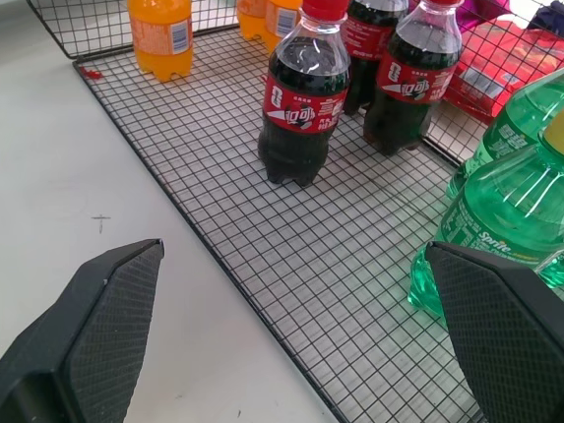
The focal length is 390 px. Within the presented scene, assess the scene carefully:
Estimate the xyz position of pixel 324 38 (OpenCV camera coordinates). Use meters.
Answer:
(0.029, -0.120, 0.271)

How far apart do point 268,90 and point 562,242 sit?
0.211 m

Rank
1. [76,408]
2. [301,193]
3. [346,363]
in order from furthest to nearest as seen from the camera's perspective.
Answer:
1. [301,193]
2. [346,363]
3. [76,408]

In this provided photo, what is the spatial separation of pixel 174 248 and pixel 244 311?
0.241 ft

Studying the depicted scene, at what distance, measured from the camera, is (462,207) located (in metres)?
0.230

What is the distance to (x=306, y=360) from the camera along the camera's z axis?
0.256 metres

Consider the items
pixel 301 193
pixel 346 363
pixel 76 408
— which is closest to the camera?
pixel 76 408

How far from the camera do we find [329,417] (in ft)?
0.773

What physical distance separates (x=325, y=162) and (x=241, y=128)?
92mm

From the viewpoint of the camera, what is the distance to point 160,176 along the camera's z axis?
1.103 feet

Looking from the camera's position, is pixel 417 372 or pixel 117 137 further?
pixel 117 137

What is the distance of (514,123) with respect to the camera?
11.40 inches

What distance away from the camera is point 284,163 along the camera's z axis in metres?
0.328

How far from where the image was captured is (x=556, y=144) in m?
0.194

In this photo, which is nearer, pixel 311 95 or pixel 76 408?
pixel 76 408

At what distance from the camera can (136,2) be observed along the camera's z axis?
36.5cm

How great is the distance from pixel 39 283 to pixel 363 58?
33.7 centimetres

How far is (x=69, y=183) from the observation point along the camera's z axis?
31.6 cm

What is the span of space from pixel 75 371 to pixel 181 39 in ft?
1.308

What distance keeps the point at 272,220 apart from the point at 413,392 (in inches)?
6.38

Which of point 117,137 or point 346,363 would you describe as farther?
point 117,137

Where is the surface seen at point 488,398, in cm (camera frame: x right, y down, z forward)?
(4.1, 3.7, 7.7)

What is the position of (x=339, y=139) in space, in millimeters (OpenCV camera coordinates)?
(59, -75, 406)
